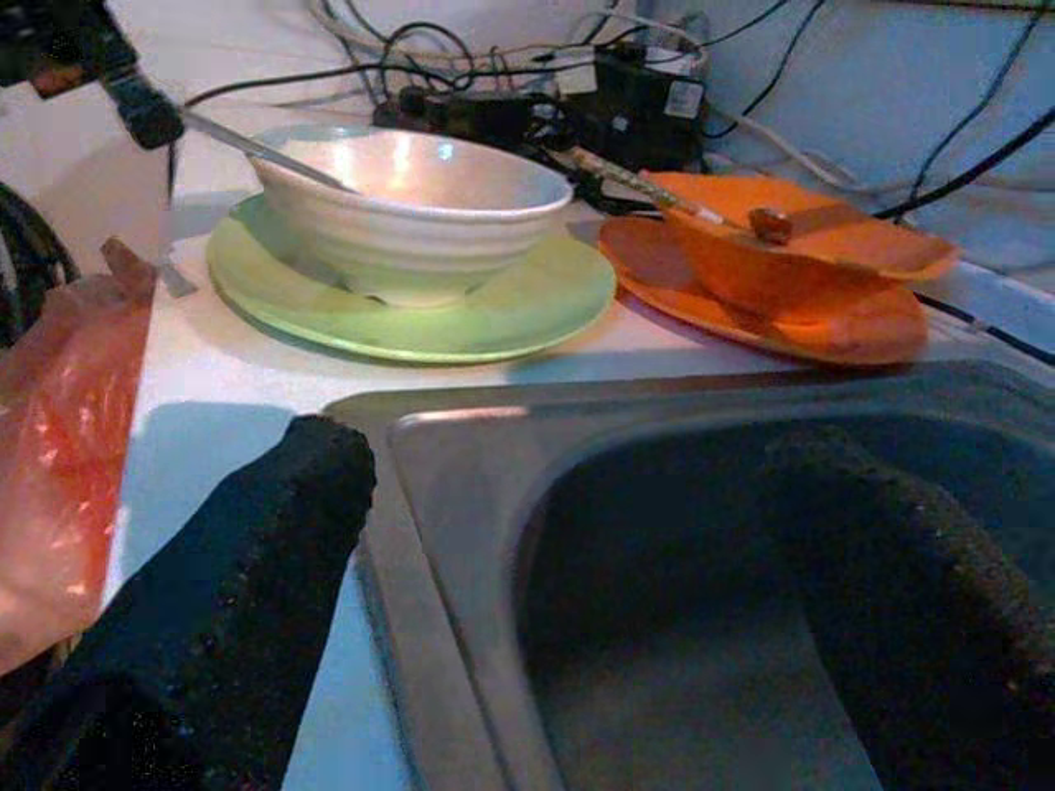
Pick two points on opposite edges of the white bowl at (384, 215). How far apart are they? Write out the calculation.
True size ~ 12.8 cm
Edge pixels: (266, 197), (542, 240)
Size in pixels = sqrt((542 - 266)**2 + (240 - 197)**2) = 279 px
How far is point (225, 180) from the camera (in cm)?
50.1
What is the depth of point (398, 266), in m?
0.304
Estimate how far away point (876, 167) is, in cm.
53.8
